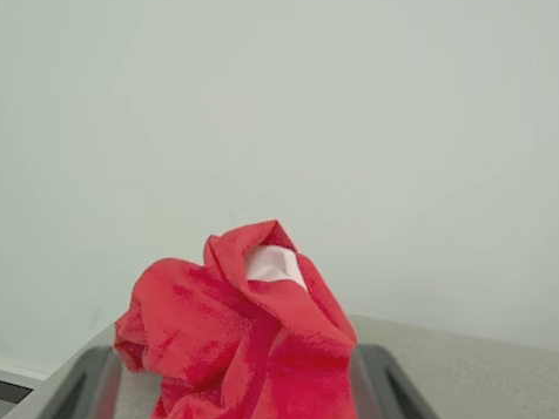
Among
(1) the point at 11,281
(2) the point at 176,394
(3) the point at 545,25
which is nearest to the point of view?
(2) the point at 176,394

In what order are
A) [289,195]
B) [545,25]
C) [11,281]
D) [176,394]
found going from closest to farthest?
[176,394]
[545,25]
[289,195]
[11,281]

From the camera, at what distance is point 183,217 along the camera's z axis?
713 millimetres

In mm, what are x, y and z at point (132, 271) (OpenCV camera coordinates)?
(-195, 82, 751)

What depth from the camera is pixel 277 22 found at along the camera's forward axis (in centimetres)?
62.6

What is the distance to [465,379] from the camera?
40.2 cm

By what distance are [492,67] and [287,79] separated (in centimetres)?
20.0

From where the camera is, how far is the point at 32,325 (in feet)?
2.706

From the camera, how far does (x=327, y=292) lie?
0.336 meters

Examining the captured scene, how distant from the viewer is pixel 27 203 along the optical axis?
29.91 inches

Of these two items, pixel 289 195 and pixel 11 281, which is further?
pixel 11 281

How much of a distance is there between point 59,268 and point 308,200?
367 millimetres

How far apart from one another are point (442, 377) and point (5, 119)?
0.610 m

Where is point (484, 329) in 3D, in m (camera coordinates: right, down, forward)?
(0.228, 0.135, 0.665)

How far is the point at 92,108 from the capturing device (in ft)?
2.285

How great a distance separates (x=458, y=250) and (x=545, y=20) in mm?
234

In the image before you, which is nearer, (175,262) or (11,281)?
(175,262)

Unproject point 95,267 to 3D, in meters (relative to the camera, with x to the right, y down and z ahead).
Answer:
(-0.249, 0.077, 0.763)

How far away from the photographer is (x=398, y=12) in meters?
0.600

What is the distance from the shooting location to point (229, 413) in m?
0.282

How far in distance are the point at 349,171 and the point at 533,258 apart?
212 mm

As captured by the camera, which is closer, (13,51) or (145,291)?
(145,291)

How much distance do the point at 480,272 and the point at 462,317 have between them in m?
0.057
